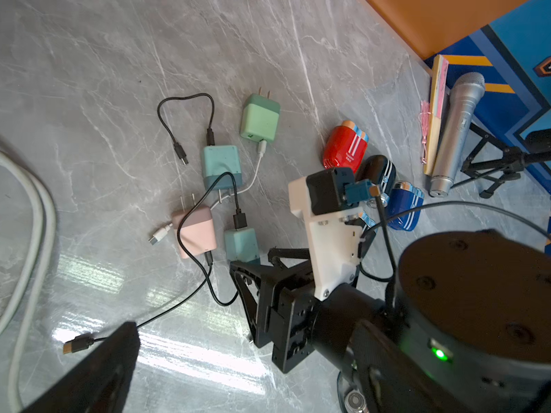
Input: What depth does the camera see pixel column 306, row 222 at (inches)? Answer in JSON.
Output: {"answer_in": 7}
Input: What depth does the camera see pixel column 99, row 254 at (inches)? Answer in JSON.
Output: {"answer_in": 9}
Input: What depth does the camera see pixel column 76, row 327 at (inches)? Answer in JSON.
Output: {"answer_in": 8}
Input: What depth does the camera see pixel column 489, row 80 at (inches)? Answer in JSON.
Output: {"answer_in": 20}
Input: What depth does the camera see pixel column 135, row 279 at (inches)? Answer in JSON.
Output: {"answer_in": 9}
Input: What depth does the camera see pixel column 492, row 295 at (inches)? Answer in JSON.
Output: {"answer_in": 4}
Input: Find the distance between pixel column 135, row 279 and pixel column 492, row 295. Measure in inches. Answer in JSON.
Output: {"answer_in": 11}
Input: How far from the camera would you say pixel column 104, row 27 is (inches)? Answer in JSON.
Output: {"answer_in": 9}
